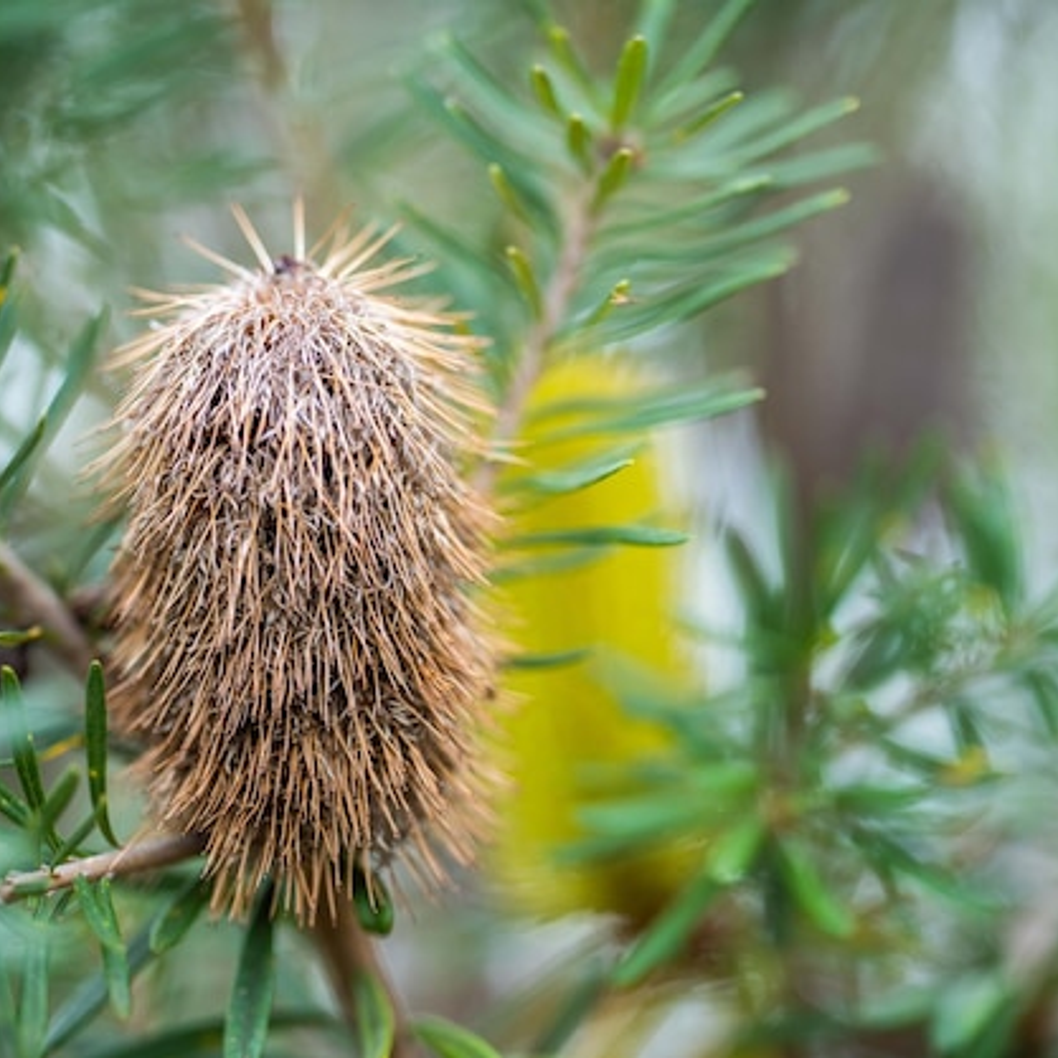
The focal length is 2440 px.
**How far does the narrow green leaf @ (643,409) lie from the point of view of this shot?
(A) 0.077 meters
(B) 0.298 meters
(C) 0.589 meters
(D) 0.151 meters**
B

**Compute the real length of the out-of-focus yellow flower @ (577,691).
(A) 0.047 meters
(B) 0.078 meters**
B

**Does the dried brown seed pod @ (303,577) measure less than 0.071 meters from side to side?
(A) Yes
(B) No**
A

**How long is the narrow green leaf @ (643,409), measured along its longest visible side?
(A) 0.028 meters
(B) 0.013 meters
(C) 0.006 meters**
A

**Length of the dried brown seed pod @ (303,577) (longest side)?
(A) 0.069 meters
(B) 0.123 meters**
A

